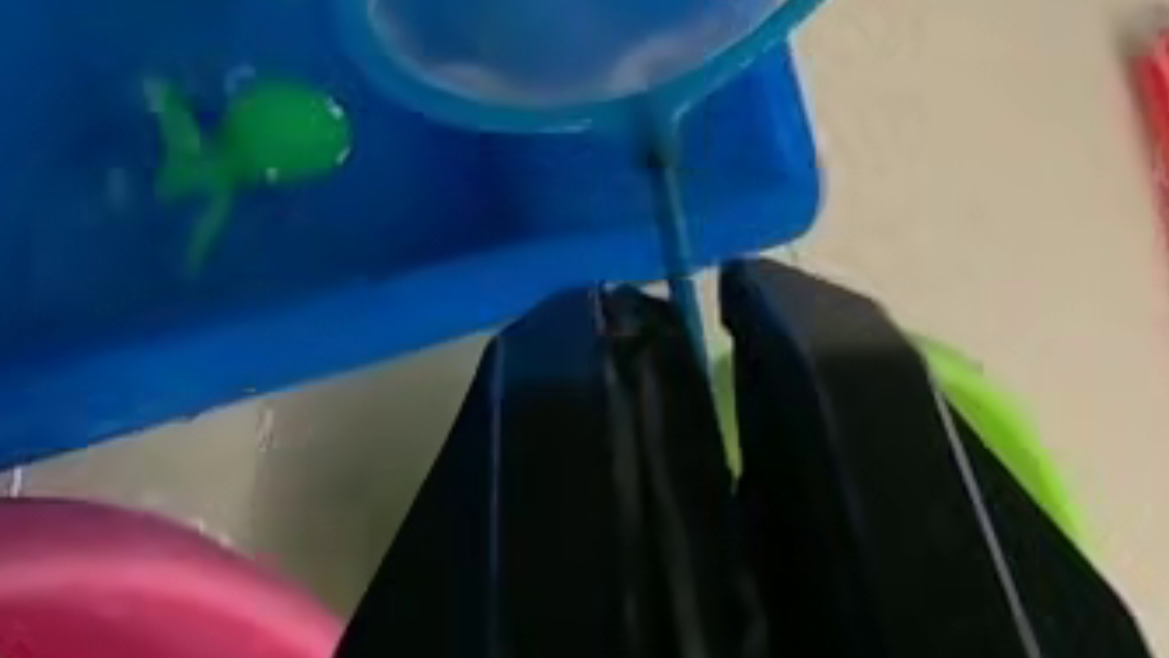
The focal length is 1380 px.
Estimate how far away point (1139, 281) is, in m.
0.445
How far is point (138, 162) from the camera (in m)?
0.213
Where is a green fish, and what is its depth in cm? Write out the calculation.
Position in the image: (285, 134)
Edge pixels: (157, 176), (349, 155)
Apparent size = sqrt((349 - 157)^2 + (176 - 155)^2) = 193 px
True size ≈ 3.1 cm
Depth = focal length * true size / apparent size = 1380 * 3.1 / 193 = 22.2 cm
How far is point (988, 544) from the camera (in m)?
0.064
